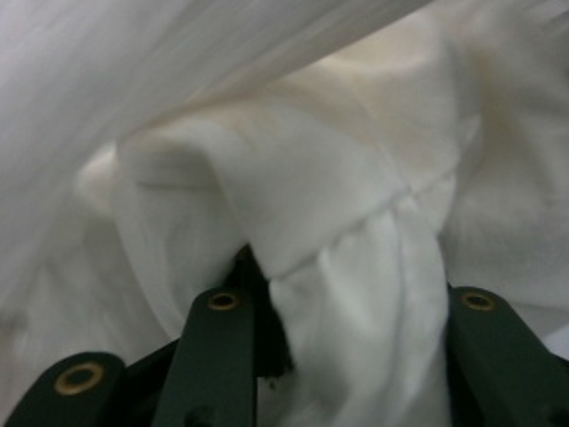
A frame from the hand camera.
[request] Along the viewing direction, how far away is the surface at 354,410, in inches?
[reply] 2.4 in.
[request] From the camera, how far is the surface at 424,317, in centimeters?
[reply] 6.7 cm.
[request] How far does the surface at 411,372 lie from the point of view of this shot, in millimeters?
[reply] 64 mm.
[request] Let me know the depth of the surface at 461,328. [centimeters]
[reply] 6.1 cm.
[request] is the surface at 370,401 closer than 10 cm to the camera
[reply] Yes.
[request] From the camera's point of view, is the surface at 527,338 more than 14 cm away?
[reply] No.
